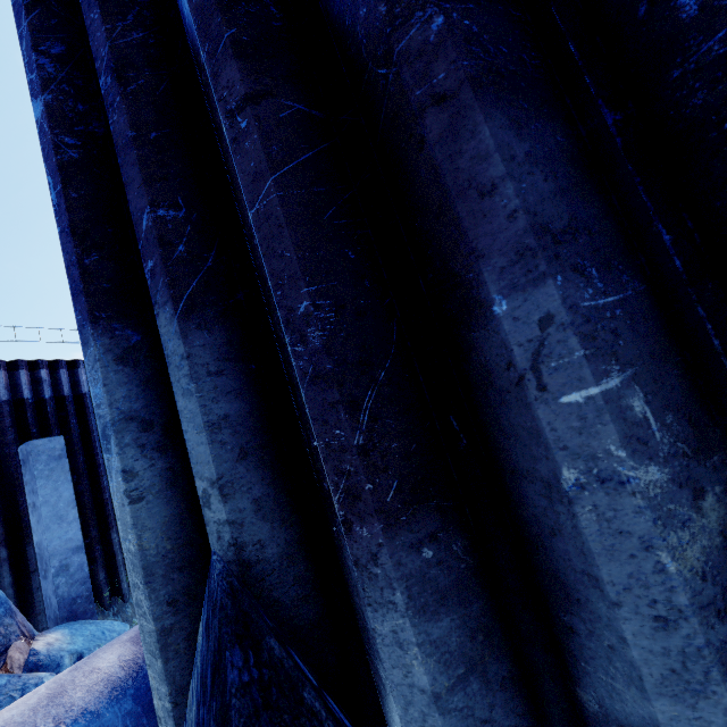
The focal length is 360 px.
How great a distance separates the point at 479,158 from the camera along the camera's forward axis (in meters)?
0.70

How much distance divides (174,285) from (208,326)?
6.9 inches

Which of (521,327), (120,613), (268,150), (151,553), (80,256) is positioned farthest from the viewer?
(120,613)

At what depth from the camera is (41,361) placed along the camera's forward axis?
11.5 m

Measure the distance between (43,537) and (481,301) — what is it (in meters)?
10.3

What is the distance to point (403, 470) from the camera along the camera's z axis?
858 mm

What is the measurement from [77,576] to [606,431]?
10.5m

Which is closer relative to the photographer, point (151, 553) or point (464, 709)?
point (464, 709)

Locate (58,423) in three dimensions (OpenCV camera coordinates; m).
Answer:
(-9.60, 1.88, 11.44)

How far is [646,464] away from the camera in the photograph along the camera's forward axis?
0.60 metres

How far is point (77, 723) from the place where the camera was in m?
1.42

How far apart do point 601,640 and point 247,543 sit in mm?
869

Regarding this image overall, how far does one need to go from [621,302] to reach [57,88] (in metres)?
2.32

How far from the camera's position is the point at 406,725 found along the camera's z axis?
2.62 ft

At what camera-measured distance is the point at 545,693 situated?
2.60ft

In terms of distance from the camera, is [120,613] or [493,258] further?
[120,613]

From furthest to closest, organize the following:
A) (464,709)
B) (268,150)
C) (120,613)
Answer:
(120,613), (268,150), (464,709)

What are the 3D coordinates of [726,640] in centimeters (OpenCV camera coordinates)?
(56, 43, 56)

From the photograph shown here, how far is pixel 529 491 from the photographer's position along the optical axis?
731 mm

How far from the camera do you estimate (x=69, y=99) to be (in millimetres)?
1600

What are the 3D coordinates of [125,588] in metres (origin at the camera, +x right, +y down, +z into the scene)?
(-7.25, 6.87, 11.08)

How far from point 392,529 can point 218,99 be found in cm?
126

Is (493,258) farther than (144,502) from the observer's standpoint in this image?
No
